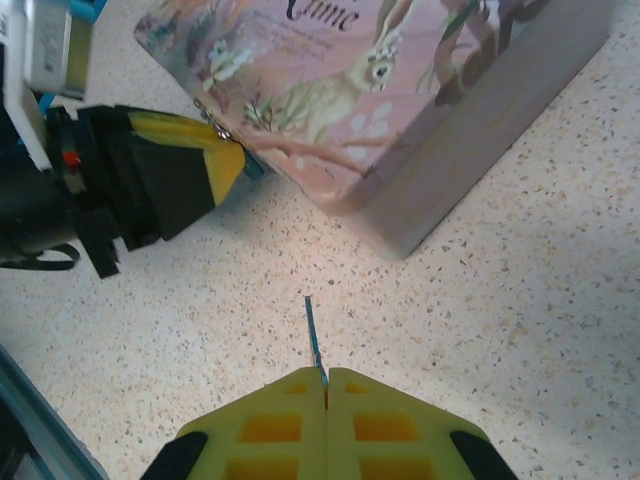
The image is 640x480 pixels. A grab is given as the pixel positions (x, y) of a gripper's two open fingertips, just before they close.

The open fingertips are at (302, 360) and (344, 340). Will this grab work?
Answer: Yes

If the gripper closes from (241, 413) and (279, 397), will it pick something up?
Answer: No

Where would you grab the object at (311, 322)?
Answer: [[299, 344], [338, 354]]

